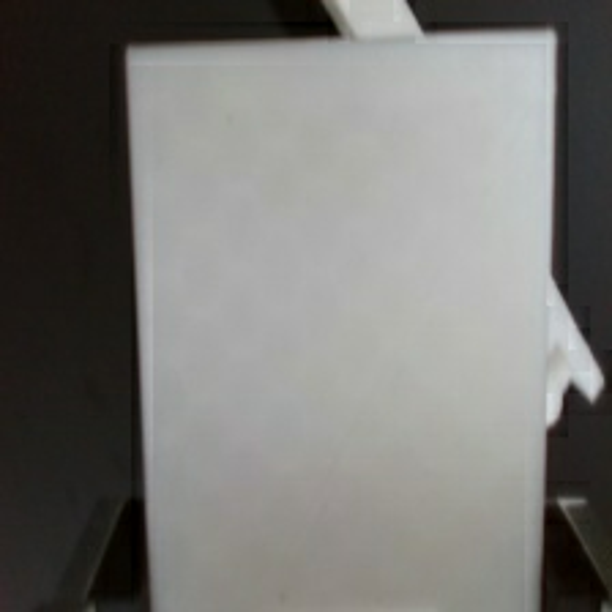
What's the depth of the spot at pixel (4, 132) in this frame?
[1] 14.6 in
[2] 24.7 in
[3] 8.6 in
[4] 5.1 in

3

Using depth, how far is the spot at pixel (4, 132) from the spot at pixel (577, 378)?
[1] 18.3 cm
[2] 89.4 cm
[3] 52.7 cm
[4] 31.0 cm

4

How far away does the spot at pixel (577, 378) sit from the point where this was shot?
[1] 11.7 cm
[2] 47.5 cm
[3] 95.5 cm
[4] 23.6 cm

4

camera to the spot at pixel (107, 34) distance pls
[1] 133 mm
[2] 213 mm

2

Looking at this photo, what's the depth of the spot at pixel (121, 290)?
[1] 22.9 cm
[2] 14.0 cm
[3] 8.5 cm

1

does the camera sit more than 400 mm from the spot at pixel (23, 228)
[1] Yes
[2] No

2

